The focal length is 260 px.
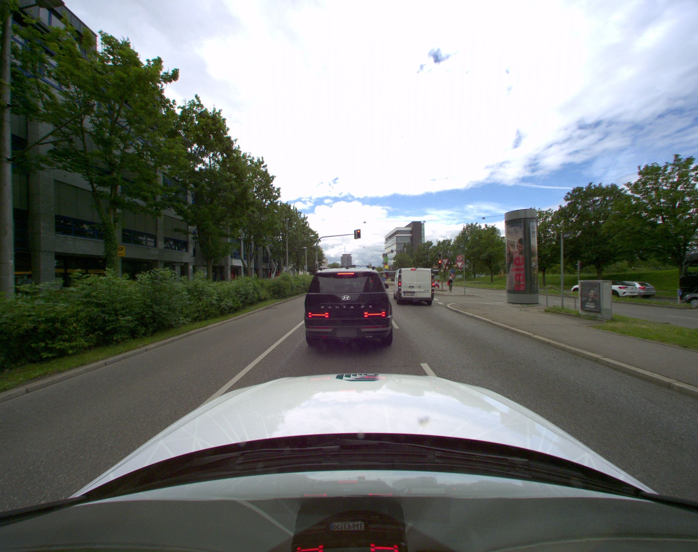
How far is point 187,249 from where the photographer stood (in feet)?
79.2

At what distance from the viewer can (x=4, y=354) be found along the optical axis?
4.38 metres

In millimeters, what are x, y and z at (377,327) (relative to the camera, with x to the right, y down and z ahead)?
(458, 998, 5014)

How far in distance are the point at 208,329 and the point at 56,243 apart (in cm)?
1231

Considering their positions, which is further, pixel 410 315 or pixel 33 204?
pixel 33 204

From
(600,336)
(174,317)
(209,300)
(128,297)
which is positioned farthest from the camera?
(209,300)

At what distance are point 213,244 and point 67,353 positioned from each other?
1711 cm

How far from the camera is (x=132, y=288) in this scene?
642 centimetres

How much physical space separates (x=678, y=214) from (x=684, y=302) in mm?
8426

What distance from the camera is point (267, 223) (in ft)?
86.8

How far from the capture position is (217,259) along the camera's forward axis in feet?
67.4

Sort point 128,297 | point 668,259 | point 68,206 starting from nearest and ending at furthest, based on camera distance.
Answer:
point 128,297
point 68,206
point 668,259

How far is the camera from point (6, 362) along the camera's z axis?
4.48m

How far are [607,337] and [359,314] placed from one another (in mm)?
5567

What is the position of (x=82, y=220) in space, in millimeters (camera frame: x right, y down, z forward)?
(-15438, -3034, 14870)

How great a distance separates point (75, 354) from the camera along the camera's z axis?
5.25 m

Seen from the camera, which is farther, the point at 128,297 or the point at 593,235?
the point at 593,235

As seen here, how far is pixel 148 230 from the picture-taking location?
64.4 feet

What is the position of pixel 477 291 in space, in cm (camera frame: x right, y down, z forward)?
(1306, 180, 2759)

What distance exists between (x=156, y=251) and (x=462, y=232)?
59356mm

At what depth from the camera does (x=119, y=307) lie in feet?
20.0

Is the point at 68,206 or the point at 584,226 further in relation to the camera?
the point at 584,226

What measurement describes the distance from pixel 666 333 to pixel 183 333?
12.2m
